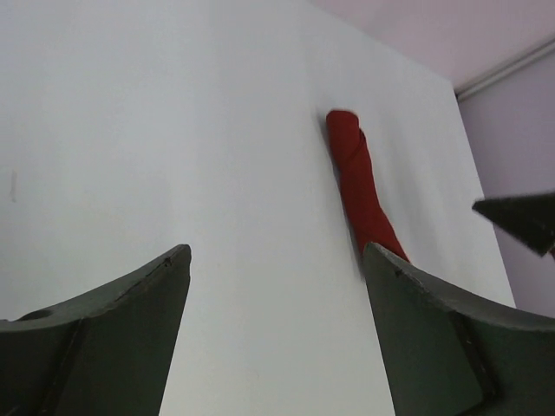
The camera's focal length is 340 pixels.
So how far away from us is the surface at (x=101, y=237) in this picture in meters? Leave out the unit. 0.290
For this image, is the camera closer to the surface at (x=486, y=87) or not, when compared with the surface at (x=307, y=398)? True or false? False
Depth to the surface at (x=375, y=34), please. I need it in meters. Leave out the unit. 0.676
